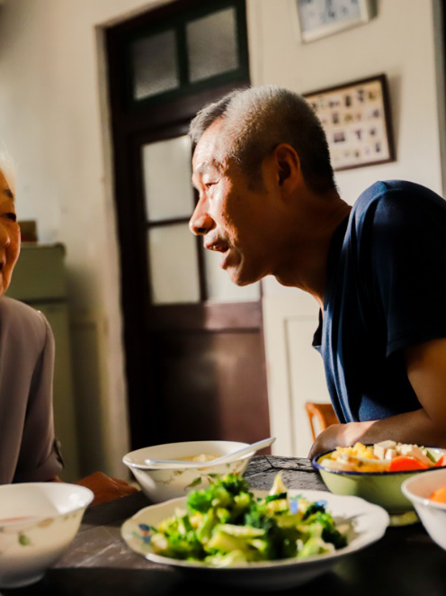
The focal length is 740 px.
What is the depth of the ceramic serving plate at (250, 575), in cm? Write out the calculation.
Edge pixels: (121, 538), (389, 521)
True size parallel to the image plane ≈ 26.1 cm
Apparent size = √((389 − 121)² + (538 − 521)²) = 269 px
Distance from the camera = focal length × true size / apparent size = 740 × 26.1 / 269 = 71.8 cm
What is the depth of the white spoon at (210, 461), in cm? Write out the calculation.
Edge pixels: (146, 464), (275, 440)
True size parallel to the image plane ≈ 18.5 cm
Apparent size = √((275 − 146)² + (464 − 440)²) = 131 px
Distance from the camera = focal length × true size / apparent size = 740 × 18.5 / 131 = 104.5 cm
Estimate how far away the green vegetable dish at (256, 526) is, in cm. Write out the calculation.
Edge pixels: (140, 535), (329, 513)
True size parallel to the image plane ≈ 18.8 cm
Apparent size = √((329 − 140)² + (535 − 513)²) = 190 px
Distance from the camera = focal length × true size / apparent size = 740 × 18.8 / 190 = 73.2 cm
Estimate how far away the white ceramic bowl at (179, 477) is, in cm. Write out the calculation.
Edge pixels: (132, 474), (247, 443)
True size parallel to the image plane ≈ 15.8 cm
Apparent size = √((247 − 132)² + (474 − 443)²) = 119 px
Distance from the camera = focal length × true size / apparent size = 740 × 15.8 / 119 = 98.3 cm
